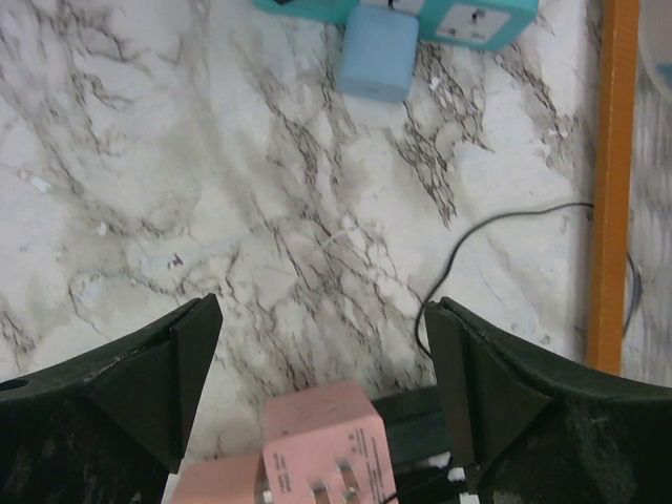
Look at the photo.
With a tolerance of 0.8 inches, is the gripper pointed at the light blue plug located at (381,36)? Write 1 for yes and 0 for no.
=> 0
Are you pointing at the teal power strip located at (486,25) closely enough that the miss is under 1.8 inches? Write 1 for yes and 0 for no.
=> 0
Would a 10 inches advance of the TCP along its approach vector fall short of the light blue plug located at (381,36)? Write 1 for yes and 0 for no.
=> 0
